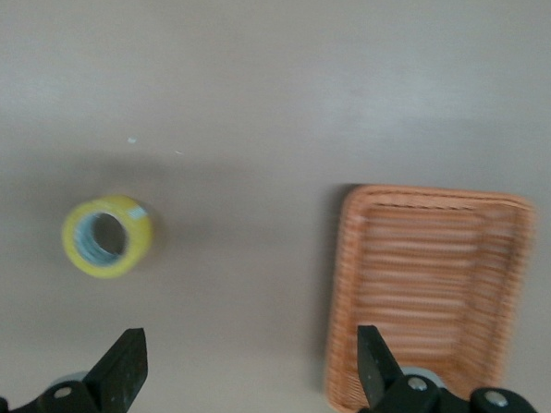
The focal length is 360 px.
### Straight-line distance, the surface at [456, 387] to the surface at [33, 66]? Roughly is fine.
About 78 centimetres.

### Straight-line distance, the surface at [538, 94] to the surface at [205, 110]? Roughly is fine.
About 46 centimetres.

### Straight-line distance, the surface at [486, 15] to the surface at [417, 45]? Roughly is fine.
About 10 centimetres.

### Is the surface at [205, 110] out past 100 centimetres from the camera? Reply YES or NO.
NO.

